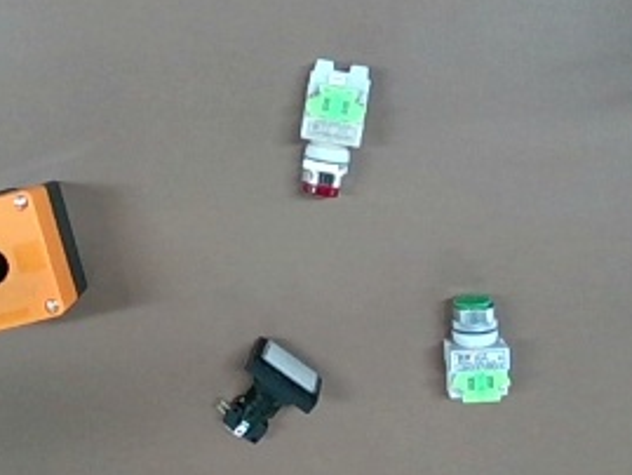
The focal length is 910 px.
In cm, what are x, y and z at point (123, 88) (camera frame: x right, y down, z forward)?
(-12.4, -9.6, 57.5)

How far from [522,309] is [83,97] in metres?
0.316

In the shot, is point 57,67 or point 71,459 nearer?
point 57,67

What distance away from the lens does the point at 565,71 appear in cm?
57.9

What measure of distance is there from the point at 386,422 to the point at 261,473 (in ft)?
0.299

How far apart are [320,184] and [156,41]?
0.139 m

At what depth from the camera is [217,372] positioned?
1.998 feet

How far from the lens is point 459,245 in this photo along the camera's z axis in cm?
59.7

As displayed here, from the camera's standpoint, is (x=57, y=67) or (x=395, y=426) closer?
(x=57, y=67)

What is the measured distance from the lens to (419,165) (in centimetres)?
58.7

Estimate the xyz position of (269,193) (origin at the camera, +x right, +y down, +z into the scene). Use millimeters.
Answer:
(-31, -29, 588)

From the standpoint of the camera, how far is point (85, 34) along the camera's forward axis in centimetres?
56.8

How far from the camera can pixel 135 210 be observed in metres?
0.589

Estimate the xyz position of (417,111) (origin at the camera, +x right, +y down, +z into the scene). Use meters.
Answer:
(0.064, -0.080, 0.581)

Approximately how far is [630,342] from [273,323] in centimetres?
23.3

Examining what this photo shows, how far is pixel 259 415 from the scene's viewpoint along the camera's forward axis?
600 millimetres

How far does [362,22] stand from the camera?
57.1 cm

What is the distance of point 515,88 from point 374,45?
9.3cm

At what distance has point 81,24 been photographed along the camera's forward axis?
22.31 inches

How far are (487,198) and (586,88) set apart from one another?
93 mm
